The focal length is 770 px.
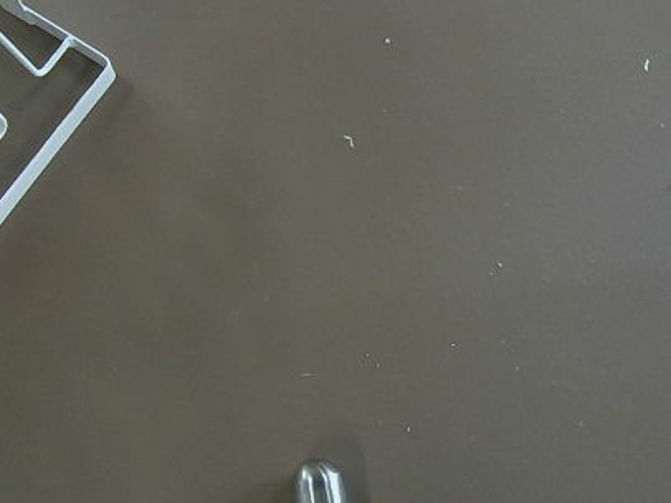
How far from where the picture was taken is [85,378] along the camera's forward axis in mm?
368

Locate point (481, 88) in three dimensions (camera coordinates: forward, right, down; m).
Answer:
(0.421, 0.080, -0.090)

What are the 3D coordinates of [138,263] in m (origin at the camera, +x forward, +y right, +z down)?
(0.382, -0.099, 0.006)

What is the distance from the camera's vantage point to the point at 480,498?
14.68 inches

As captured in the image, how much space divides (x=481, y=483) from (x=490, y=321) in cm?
7.8

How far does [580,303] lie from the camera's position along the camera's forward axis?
1.309 ft

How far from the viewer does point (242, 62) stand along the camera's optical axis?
0.41m

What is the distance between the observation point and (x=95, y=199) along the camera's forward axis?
38.8 centimetres

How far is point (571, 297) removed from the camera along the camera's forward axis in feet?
1.31

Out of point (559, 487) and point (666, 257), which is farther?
point (666, 257)

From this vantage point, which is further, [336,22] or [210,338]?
[336,22]

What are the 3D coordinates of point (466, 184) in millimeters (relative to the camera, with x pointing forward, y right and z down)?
(408, 70, -36)

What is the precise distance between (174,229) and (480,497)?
0.649ft

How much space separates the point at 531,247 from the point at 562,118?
0.08m

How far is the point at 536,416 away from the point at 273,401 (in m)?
0.13

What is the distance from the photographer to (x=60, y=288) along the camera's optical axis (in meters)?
0.38

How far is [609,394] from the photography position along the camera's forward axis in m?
0.39

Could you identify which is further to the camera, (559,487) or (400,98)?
(400,98)

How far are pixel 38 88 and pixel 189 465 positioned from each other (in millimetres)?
207

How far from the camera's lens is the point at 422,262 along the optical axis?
1.300 ft

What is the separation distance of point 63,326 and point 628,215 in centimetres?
29.6
